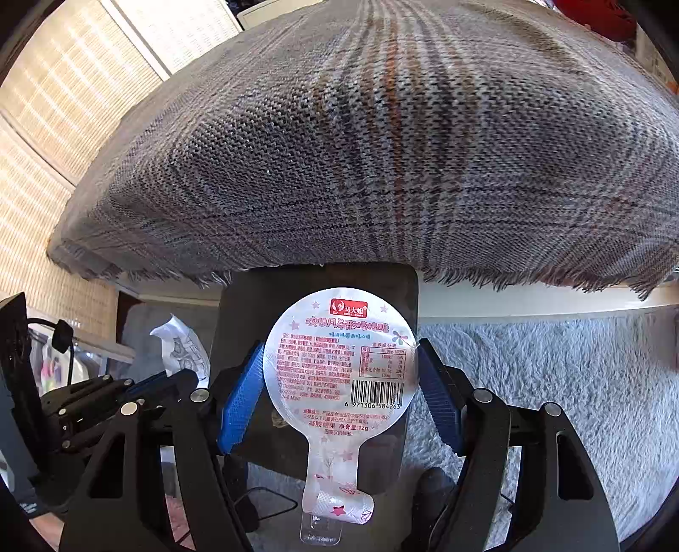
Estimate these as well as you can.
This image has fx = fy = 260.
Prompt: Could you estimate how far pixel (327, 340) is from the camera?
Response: 10.7 centimetres

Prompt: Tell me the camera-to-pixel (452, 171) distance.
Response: 9.2 centimetres

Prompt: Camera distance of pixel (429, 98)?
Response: 6.6 centimetres

